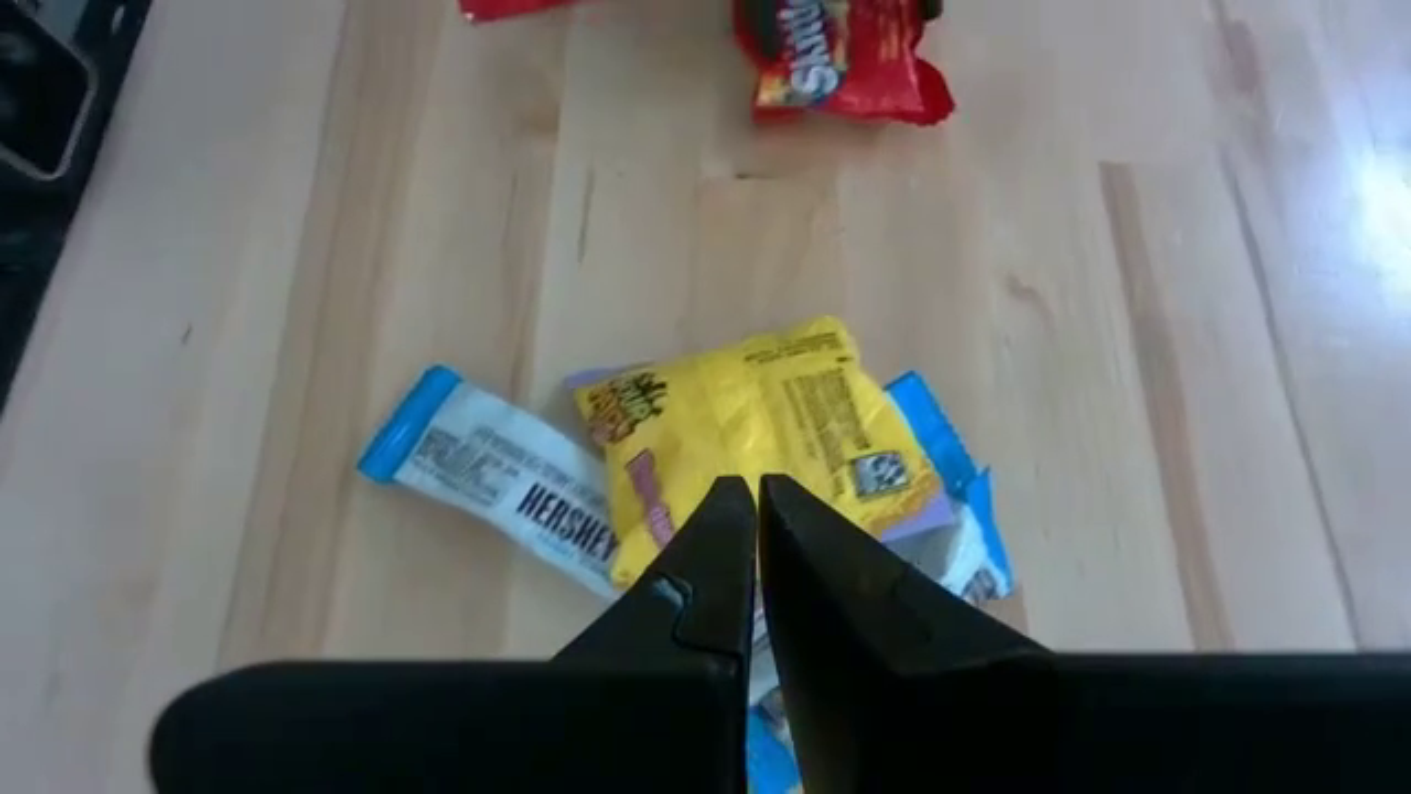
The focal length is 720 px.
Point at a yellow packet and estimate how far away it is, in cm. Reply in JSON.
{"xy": [766, 406], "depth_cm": 17.0}
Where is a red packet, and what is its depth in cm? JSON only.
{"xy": [830, 47], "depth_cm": 22.6}
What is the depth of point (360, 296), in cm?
20.7
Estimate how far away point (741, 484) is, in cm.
10.4
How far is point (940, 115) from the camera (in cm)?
22.1
